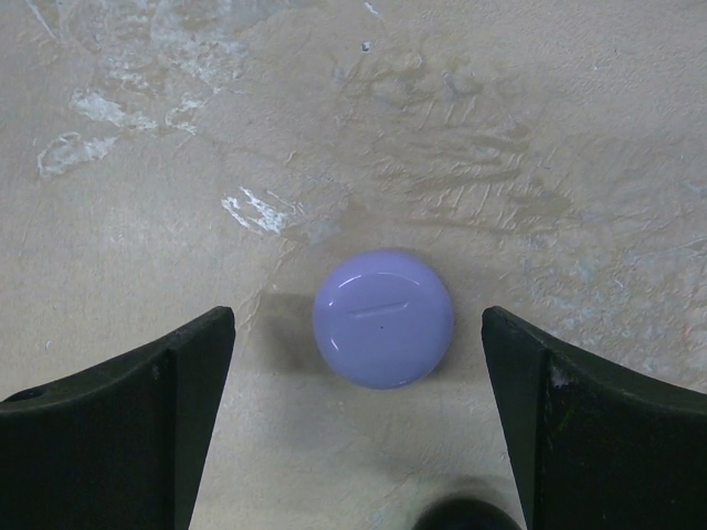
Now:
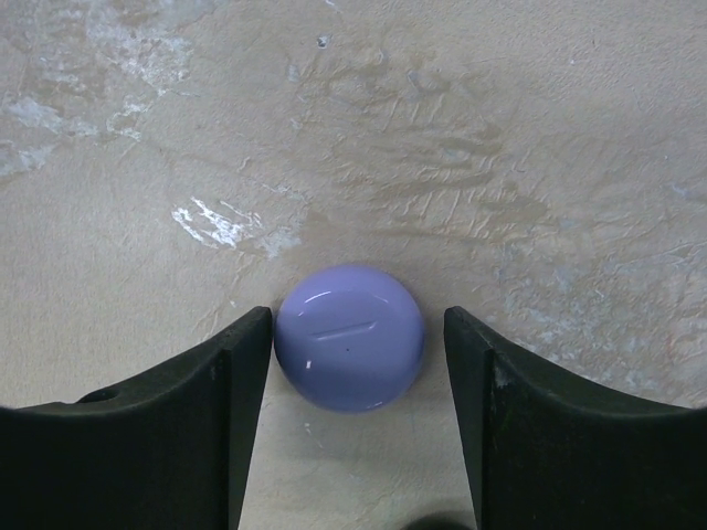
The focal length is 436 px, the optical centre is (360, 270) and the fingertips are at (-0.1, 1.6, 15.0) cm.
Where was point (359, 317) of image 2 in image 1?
[393, 297]
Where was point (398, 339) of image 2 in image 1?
[428, 319]
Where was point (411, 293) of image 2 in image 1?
[442, 279]
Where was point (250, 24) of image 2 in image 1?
[300, 30]
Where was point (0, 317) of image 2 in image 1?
[59, 295]
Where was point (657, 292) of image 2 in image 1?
[673, 282]
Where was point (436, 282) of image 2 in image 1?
[466, 269]
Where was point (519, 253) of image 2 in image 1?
[544, 244]
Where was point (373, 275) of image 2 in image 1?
[407, 260]
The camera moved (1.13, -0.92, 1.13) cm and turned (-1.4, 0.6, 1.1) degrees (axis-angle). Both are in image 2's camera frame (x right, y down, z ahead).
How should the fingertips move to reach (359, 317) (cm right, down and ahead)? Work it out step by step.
Match in image 1: (393, 297)
Lens distortion: small
With the camera's turn undone = (393, 297) rotated by (1.4, -0.6, -1.1) degrees = (389, 286)
Parallax in y = 286 - 317 = -31 px
Pixels from centre = 286 - 270 = 16 px
Depth = (focal length * move down - pixels from centre * move ahead) / parallax = (436 * (-0.92) - 16 * 1.13) / (-31) = (-401.12 - 18.08) / (-31) = -419.2 / (-31) = 13.5 cm
Right of the camera = (x - centre x) * depth / focal length = (359 - 360) * 13.5 / 436 = 0.0 cm
Down from the camera = (y - centre y) * depth / focal length = (317 - 270) * 13.5 / 436 = 1.5 cm
Offset = (right, down, depth) - fingertips = (0.0, 1.5, 13.5) - (-0.1, 1.6, 15.0) = (0.1, -0.1, -1.5) cm
Between the fingers? maybe
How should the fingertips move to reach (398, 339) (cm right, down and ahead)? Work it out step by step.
Match in image 1: (428, 319)
Lens distortion: small
With the camera's turn undone = (428, 319) rotated by (1.4, -0.6, -1.1) degrees = (424, 307)
Parallax in y = 307 - 339 = -32 px
Pixels from centre = 307 - 270 = 37 px
Depth = (focal length * move down - pixels from centre * move ahead) / parallax = (436 * (-0.92) - 37 * 1.13) / (-32) = (-401.12 - 41.81) / (-32) = -442.93 / (-32) = 13.8 cm
Right of the camera = (x - centre x) * depth / focal length = (398 - 360) * 13.8 / 436 = 1.2 cm
Down from the camera = (y - centre y) * depth / focal length = (339 - 270) * 13.8 / 436 = 2.2 cm
Offset = (right, down, depth) - fingertips = (1.2, 2.2, 13.8) - (-0.1, 1.6, 15.0) = (1.3, 0.6, -1.2) cm
Between the fingers? yes
